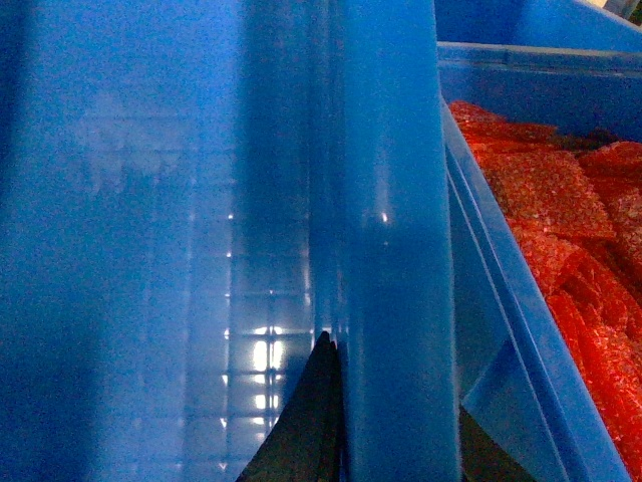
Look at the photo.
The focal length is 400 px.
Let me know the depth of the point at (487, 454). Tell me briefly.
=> Roughly 2.6 in.
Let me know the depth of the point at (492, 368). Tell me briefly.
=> Roughly 7.9 in.
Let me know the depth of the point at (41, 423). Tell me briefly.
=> Roughly 7.8 in.
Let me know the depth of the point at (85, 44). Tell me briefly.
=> Roughly 9.2 in.
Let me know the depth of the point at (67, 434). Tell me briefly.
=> Roughly 7.8 in.
